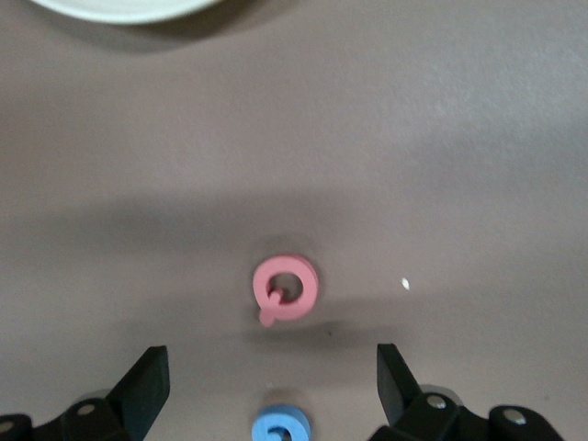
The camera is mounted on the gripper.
Please compute the straight-line distance between point (469, 310) and point (53, 273). (in millimetres) Leave out the unit.
227
Please compute the straight-line distance between point (227, 400) and point (327, 327). (in millimetres) Leave out the unit.
73
Please compute the straight-line distance between point (375, 148) and point (219, 90). (in millimetres) Leave out the unit.
81
At what distance from the camera does point (227, 400) appear? (in millimetres) Leave out the unit.
200
Tell me the distance from the viewpoint to point (250, 329). (in millimetres) Leave out the unit.
192
Report the depth value at point (53, 273). (in millimetres) Leave out the unit.
201
